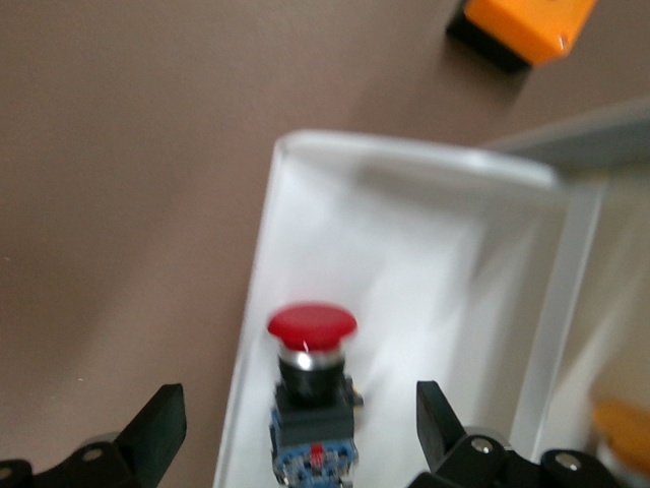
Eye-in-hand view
the red cap at x=308, y=327 measured length	3.9 cm
